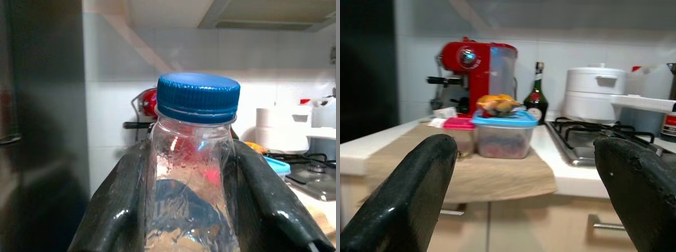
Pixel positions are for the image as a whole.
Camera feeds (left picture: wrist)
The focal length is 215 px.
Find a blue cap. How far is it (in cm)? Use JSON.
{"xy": [197, 96], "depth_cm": 6.9}
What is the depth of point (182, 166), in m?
0.08
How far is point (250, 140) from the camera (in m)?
0.97
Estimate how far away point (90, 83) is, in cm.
86.2
